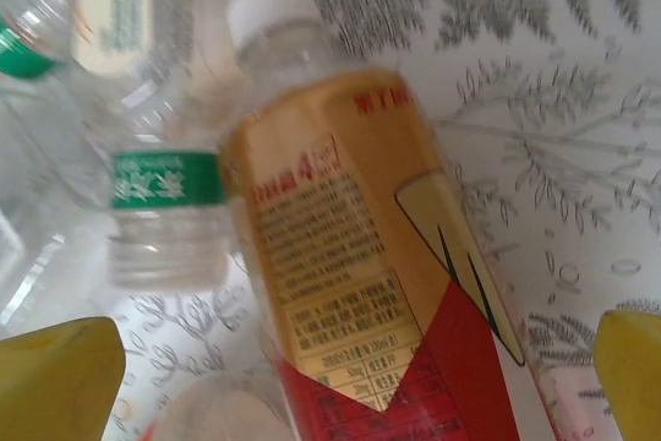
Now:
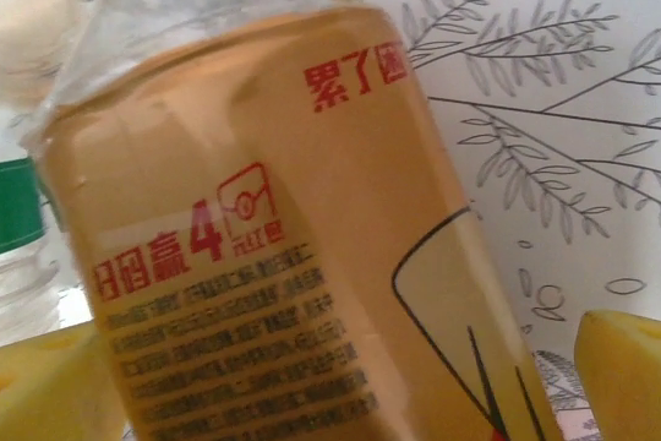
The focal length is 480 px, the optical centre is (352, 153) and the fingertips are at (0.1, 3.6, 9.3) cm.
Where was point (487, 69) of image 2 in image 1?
[522, 111]
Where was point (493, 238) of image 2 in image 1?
[526, 228]
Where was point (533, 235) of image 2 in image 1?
[555, 227]
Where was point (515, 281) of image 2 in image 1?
[544, 261]
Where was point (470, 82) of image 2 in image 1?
[510, 120]
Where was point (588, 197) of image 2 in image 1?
[594, 199]
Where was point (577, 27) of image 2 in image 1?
[583, 84]
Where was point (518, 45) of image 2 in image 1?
[543, 96]
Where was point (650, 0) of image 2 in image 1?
[632, 66]
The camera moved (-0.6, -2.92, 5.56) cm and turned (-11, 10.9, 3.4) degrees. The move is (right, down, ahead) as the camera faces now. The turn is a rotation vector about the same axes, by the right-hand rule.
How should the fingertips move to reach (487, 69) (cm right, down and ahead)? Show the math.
Same point in image 1: (522, 111)
Lens distortion: small
Without the rotation = (522, 111) rotated by (11, -10.9, -3.4) degrees = (423, 12)
Shift in x = 423 − 487 = -64 px
Pixels from centre = 423 − 352 = 71 px
Depth = (focal length × move right − pixels from centre × move ahead) / shift = (480 × (-0.6) − 71 × 5.56) / (-64) = (-288 − 394.76) / (-64) = -682.76 / (-64) = 10.7 cm
Right of the camera = (x − centre x) × depth / focal length = (487 − 352) × 10.7 / 480 = 3.0 cm
Down from the camera = (y − centre y) × depth / focal length = (69 − 153) × 10.7 / 480 = -1.9 cm
From the fingertips = (right, down, depth) − fingertips = (3.0, -1.9, 10.7) − (0.1, 3.6, 9.3) = (2.9, -5.5, 1.4) cm
Between the fingers? no
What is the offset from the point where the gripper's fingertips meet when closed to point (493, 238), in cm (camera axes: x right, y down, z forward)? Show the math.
Same point in image 1: (526, 228)
Lens distortion: small
Without the rotation = (526, 228) rotated by (11, -10.9, -3.4) degrees = (428, 126)
Shift in y = 126 − 238 = -112 px
Pixels from centre = 126 − 153 = -27 px
Depth = (focal length × move down − pixels from centre × move ahead) / shift = (480 × (-2.92) − (-27) × 5.56) / (-112) = (-1401.6 − (-150.12)) / (-112) = -1251.48 / (-112) = 11.2 cm
Right of the camera = (x − centre x) × depth / focal length = (493 − 352) × 11.2 / 480 = 3.3 cm
Down from the camera = (y − centre y) × depth / focal length = (238 − 153) × 11.2 / 480 = 2.0 cm
From the fingertips = (right, down, depth) − fingertips = (3.3, 2.0, 11.2) − (0.1, 3.6, 9.3) = (3.2, -1.6, 1.9) cm
Between the fingers? no
